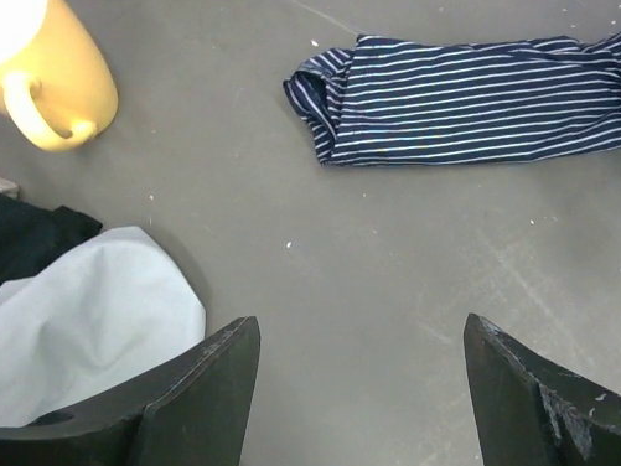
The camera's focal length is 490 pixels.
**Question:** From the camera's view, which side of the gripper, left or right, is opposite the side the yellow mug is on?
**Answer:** right

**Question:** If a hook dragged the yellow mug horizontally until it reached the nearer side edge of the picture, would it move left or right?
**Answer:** left

